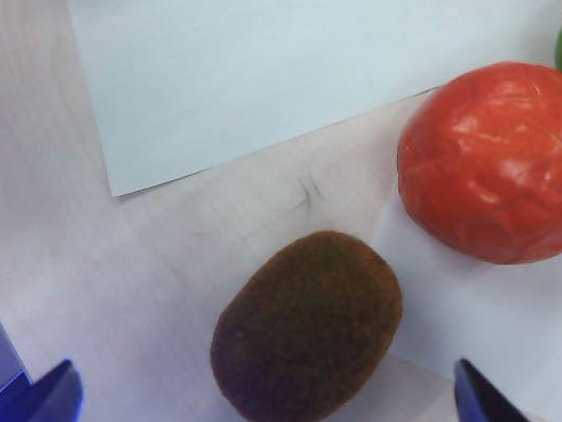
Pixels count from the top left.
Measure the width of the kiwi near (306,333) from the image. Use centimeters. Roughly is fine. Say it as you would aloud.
Seven centimetres.
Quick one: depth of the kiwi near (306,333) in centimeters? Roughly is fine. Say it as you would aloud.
Fifteen centimetres.
